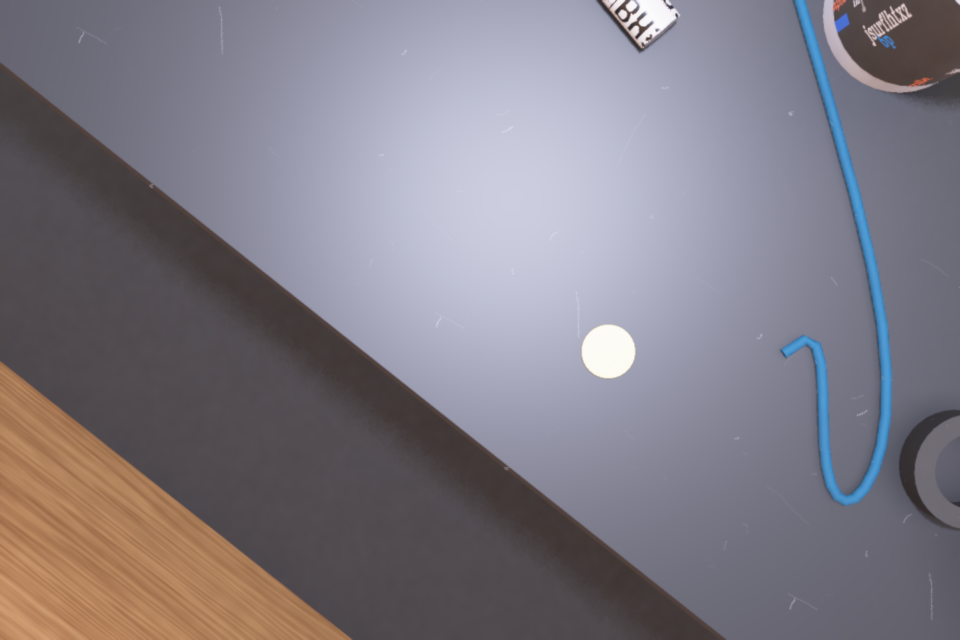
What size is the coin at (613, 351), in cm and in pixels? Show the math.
Real size: about 2.3 cm
Edge pixels: (581, 351), (634, 351)
Size in the image = 634 - 581 = 53 px
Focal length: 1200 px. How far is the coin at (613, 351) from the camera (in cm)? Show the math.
Distance from the camera = focal length * real size / size in the image = 1200 * 2.3 / 53 = 52.1 cm
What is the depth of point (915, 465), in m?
0.508
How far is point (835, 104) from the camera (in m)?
0.520
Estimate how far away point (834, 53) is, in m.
0.522
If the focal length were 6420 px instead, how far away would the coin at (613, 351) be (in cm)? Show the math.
Distance from the camera = focal length * real size / size in the image = 6420 * 2.3 / 53 = 278.6 cm
